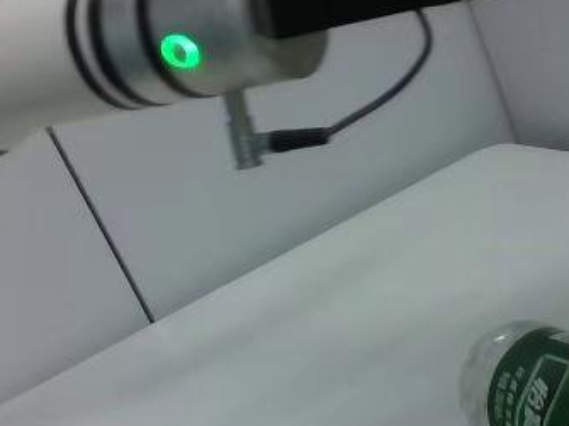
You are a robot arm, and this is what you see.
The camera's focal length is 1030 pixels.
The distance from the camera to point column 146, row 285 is 85.5 centimeters.
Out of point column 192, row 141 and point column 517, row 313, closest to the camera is point column 517, row 313.
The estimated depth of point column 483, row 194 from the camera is 80.5 centimeters.
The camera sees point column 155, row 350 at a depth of 77.8 centimeters.
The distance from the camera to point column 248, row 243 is 87.7 centimeters.
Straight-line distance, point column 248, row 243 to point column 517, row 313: 33.3 centimeters.
